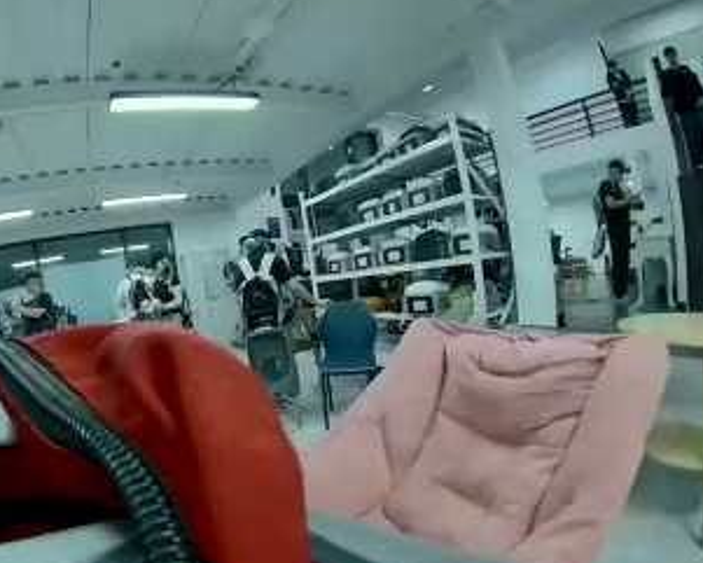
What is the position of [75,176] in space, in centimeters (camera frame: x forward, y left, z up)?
(352.3, 333.0, 148.6)

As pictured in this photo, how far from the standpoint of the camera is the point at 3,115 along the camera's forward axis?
1756 millimetres

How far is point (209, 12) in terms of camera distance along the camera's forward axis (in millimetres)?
2039

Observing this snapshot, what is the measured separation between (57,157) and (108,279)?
6.137 ft

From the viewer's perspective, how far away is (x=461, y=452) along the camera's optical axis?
2.626 feet

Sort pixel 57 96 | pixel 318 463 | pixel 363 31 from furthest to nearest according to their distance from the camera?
pixel 363 31 → pixel 57 96 → pixel 318 463

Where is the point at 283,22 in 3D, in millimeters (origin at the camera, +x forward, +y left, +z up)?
(2395, 368, 1947)

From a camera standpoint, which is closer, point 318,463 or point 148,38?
point 318,463

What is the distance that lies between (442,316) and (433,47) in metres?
2.30

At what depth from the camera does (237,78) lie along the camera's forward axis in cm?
282.6

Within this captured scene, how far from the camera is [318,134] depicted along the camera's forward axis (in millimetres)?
4397

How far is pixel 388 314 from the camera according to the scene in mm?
3155

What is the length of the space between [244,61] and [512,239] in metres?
2.46

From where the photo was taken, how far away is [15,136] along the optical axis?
2.30 m

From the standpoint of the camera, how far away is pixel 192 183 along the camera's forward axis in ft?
14.99

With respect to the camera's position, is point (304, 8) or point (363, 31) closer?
point (304, 8)

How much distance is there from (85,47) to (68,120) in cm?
104.4

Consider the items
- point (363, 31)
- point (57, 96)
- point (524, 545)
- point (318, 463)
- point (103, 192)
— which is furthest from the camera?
point (103, 192)

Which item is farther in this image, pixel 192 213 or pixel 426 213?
pixel 192 213

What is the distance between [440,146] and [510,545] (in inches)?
101.61

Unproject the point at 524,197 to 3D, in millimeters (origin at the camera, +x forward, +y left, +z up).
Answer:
(2755, -1313, 633)

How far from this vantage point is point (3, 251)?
333.3cm

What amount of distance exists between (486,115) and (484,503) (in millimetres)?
2868
